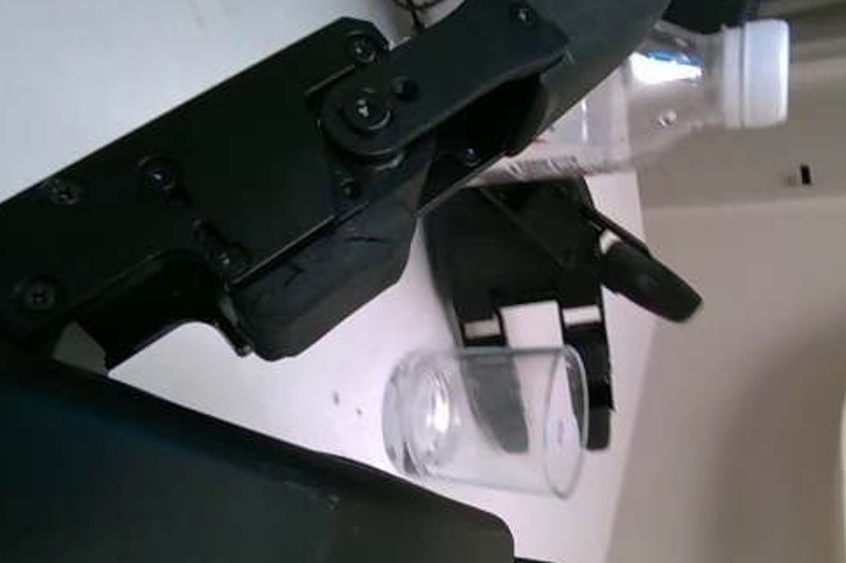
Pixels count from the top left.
(1) If the robot turned its wrist camera as little as possible so that the cap @ <757, 48> just slipped out of view, would it turn right or left?
Solution: left
(2) Suppose the picture is rotated 270 degrees counterclockwise. Is the cap @ <757, 48> then in the top or bottom half?
Solution: bottom
